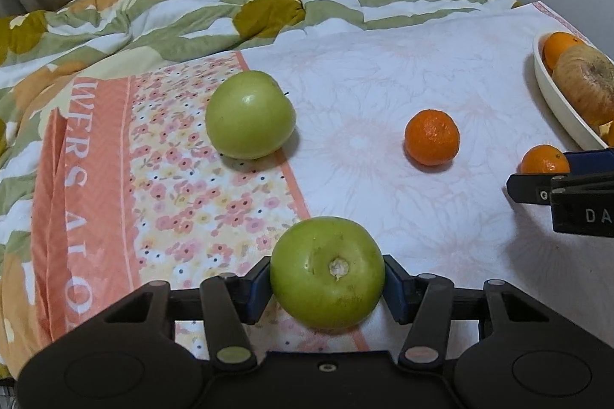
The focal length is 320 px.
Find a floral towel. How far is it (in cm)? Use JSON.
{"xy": [190, 167], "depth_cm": 20.1}
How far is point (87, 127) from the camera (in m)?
0.215
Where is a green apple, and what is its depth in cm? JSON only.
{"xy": [327, 272], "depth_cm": 12.2}
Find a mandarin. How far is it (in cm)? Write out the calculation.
Pixel: (432, 137)
Endpoints: (431, 109), (431, 168)
Apparent span = 168 - 109 = 59 px
True span ≈ 3.7 cm
Distance = focal length · true span / apparent span = 320 · 3.7 / 59 = 20.1 cm
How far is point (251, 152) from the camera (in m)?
0.185
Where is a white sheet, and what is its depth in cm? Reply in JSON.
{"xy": [412, 99], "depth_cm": 23.4}
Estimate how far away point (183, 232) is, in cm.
17.8
